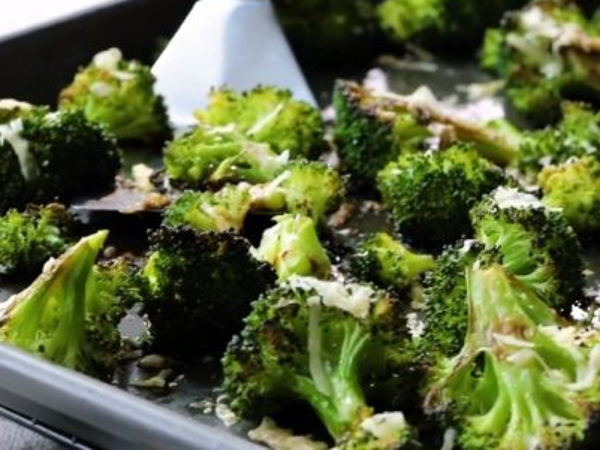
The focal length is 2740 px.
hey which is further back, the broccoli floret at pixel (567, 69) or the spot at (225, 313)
The broccoli floret at pixel (567, 69)
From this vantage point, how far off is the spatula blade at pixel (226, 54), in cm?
106.7 cm
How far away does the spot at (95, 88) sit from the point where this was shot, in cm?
102.5 cm
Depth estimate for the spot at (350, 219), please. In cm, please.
98.7 cm
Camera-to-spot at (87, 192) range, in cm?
98.8 cm
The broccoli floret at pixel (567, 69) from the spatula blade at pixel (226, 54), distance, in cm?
13.4 cm
